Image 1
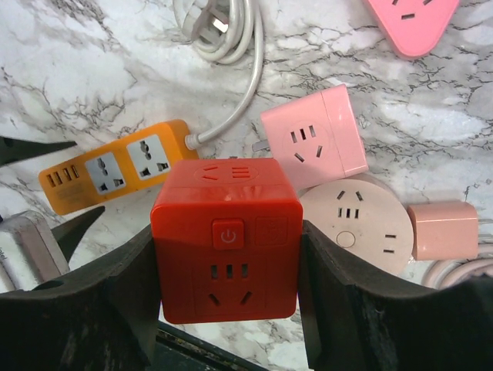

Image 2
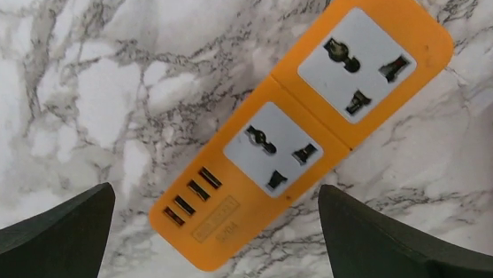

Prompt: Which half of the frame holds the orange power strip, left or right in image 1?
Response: left

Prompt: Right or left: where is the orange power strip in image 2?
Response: right

